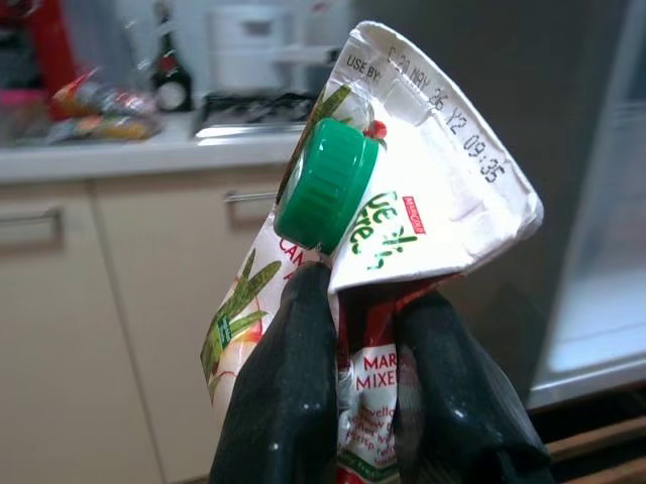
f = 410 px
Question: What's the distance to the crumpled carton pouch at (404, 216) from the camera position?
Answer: approx. 7.6 cm

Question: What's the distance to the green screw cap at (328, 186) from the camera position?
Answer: approx. 8.1 cm

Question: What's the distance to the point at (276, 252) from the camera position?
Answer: approx. 12.6 cm

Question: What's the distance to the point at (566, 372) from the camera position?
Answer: approx. 32.5 cm

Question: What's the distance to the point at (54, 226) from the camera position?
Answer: approx. 58.0 cm

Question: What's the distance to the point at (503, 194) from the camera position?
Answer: approx. 7.0 cm

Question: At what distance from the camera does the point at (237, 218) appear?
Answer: approx. 64.4 cm

